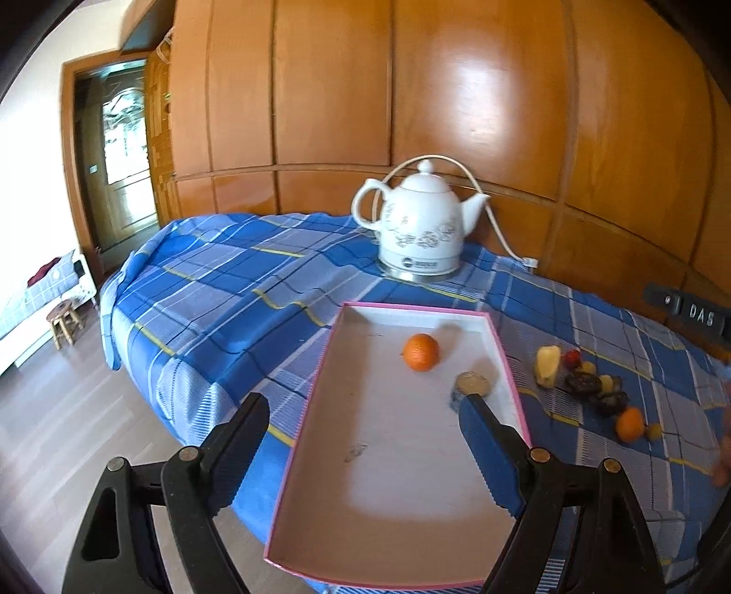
distance pixel (x=330, y=448) to the pink-rimmed tray at (x=411, y=457):
69 millimeters
